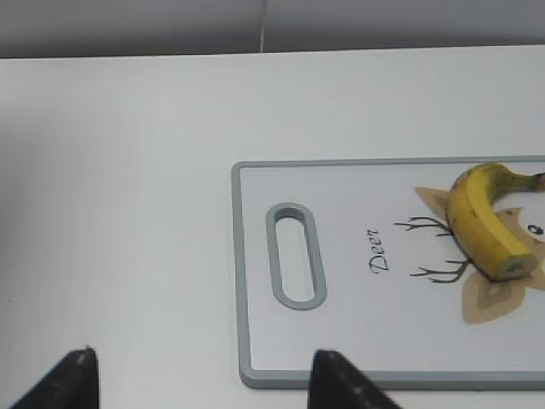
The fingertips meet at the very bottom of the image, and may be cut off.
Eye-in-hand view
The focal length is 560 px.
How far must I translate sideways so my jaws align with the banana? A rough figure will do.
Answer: Just about 215 millimetres to the right.
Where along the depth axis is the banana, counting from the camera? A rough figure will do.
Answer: It's about 412 millimetres away.
